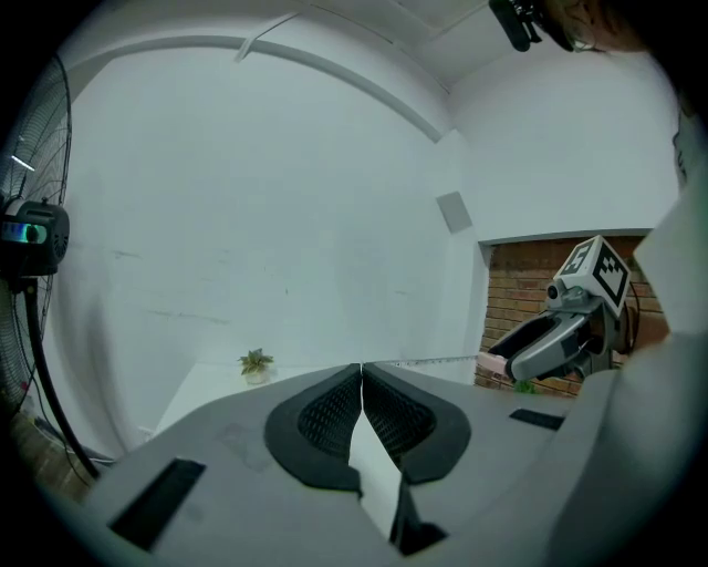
Could you estimate how far the small pale pot at pixel x=256, y=377 is from the camera? (Unit: cm) Number only.
=> 35.0
Could you estimate how far the point at x=351, y=153 is from the camera? (Unit: cm) Number only.
=> 56.6
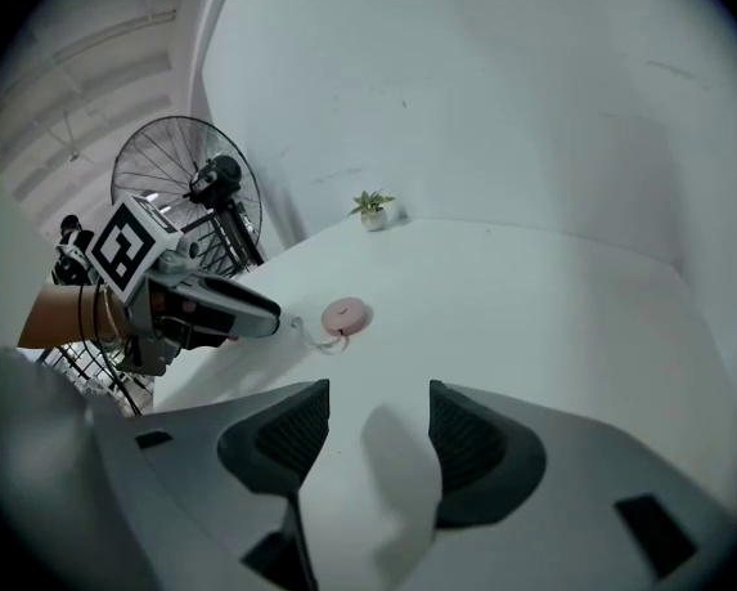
Could you estimate how far the point at x=488, y=147 is from the camera? (Unit: cm) Number only.
=> 24.4
Could you estimate how far the tape measure at pixel x=345, y=317 is from the camera? (Unit: cm) Number only.
=> 20.3
